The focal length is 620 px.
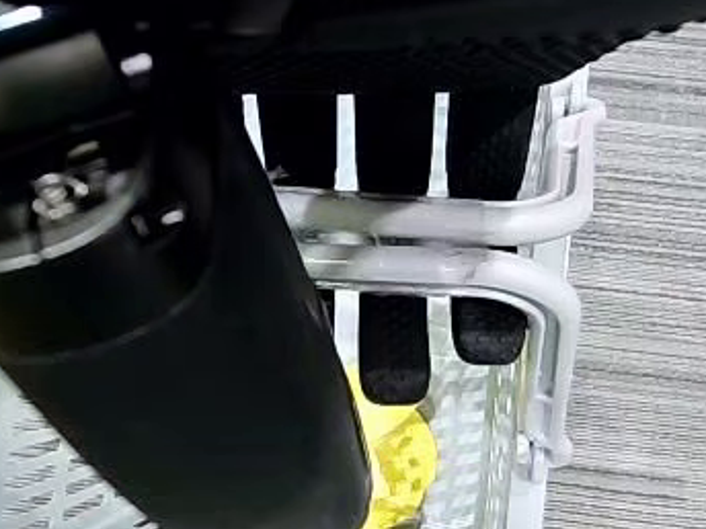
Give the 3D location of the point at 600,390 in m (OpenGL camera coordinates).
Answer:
(0.259, -0.132, -0.644)

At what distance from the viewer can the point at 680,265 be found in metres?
0.700

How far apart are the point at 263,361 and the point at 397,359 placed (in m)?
0.065

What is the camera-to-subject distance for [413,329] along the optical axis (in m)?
0.133

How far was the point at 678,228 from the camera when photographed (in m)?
0.717

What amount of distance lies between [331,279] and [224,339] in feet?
0.127

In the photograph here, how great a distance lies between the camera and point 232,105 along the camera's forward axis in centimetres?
6.7

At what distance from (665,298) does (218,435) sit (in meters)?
0.710

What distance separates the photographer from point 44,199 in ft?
0.186

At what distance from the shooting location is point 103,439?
0.236 ft

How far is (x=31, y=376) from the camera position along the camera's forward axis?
2.51 inches

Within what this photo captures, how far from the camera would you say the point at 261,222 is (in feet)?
0.228

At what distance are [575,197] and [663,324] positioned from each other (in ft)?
2.101

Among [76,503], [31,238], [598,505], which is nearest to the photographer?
[31,238]

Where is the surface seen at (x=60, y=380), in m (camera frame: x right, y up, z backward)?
(-0.031, -0.012, -0.064)

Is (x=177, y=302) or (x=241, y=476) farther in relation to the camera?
(x=241, y=476)

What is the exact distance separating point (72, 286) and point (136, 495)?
41 millimetres

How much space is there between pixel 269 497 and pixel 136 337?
0.128 feet

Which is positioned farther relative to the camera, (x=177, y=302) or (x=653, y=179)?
(x=653, y=179)

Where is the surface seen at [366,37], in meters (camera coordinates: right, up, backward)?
(0.001, 0.021, -0.058)

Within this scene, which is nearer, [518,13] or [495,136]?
[518,13]

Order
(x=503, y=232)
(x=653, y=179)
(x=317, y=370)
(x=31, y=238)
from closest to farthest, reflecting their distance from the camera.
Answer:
(x=31, y=238) → (x=317, y=370) → (x=503, y=232) → (x=653, y=179)

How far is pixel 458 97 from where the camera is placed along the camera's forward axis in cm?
10.4
